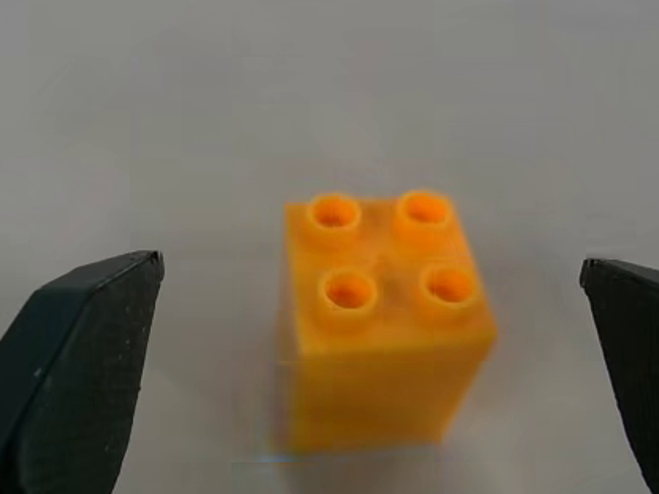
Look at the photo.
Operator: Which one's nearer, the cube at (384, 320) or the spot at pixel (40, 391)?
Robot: the spot at pixel (40, 391)
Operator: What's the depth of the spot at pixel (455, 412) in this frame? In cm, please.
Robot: roughly 12.3 cm
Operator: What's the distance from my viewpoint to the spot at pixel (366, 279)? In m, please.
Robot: roughly 0.108 m
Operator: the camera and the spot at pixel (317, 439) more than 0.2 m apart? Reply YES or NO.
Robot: NO
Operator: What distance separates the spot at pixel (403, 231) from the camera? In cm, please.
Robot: roughly 11.6 cm
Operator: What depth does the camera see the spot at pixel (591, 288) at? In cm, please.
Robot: roughly 10.1 cm
